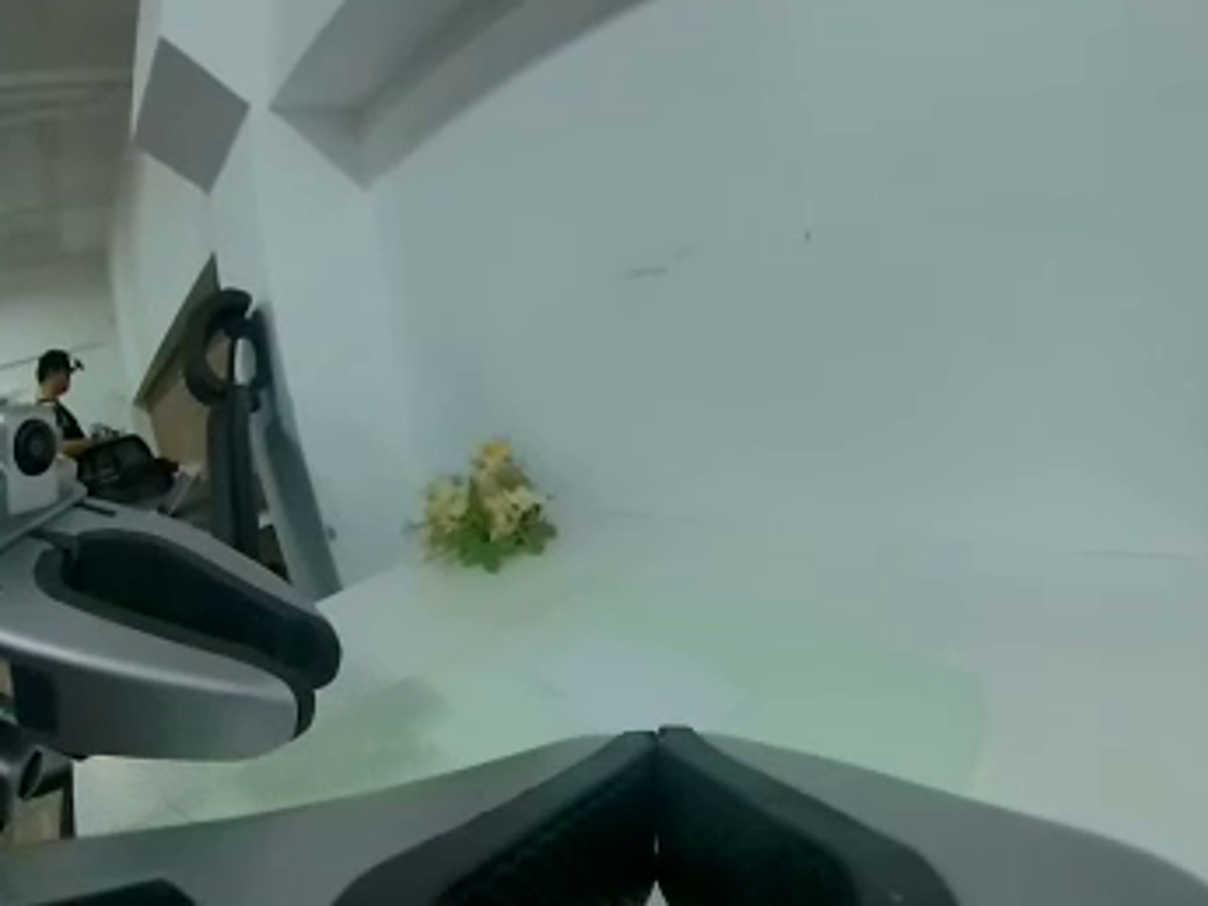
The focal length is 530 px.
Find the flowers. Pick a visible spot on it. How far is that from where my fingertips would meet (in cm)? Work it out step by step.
Where the fingertips would meet: at (624, 725), depth ≈ 10.7 cm
Flowers: at (481, 505), depth ≈ 57.9 cm
Ahead = object depth - fingertip depth = 57.9 - 10.7 = 47.2 cm
Right of the fingertips ≈ -19.0 cm
Down from the fingertips ≈ -2.0 cm
Straight-line distance = sqrt(ahead^2 + right^2 + down^2) = sqrt(47.2^2 + (-19.0)^2 + (-2.0)^2) = 50.9 cm
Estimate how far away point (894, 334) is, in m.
0.42
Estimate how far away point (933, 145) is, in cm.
35.1
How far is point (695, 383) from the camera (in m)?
0.54
